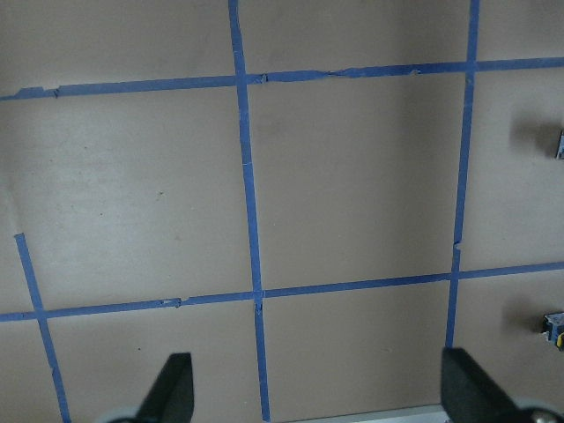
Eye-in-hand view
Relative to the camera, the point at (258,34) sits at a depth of 0.397 metres.
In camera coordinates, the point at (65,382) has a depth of 0.494 metres.
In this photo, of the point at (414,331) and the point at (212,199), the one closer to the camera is the point at (212,199).
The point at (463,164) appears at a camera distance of 0.456 metres.
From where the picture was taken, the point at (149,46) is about 0.392 metres away.
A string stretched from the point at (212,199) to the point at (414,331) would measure 0.302 metres.
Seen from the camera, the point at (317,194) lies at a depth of 0.451 metres.
